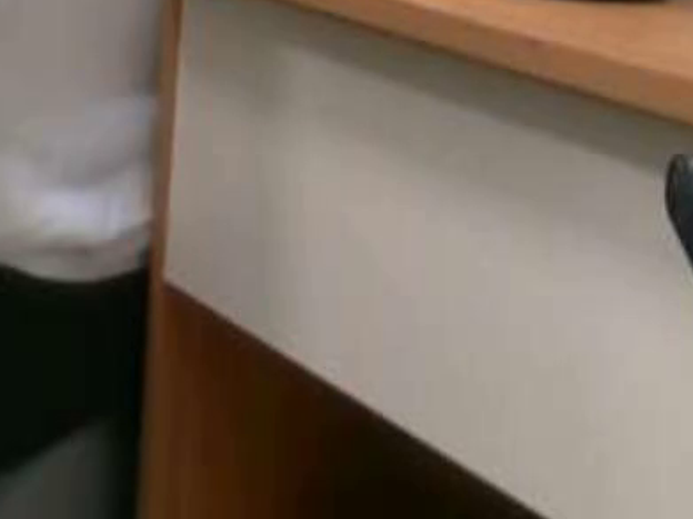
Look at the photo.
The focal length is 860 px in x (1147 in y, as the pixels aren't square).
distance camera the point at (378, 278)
46 cm
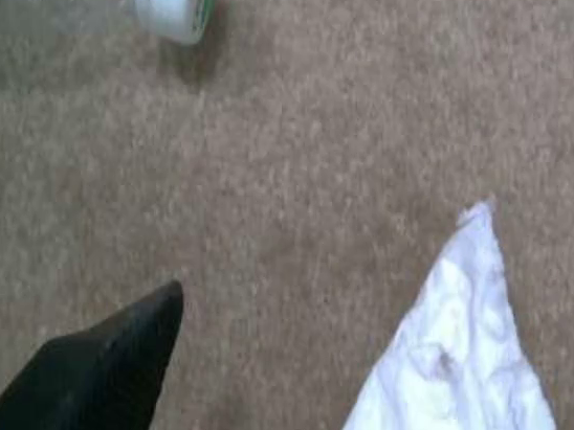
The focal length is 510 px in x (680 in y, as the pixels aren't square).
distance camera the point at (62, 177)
19 cm
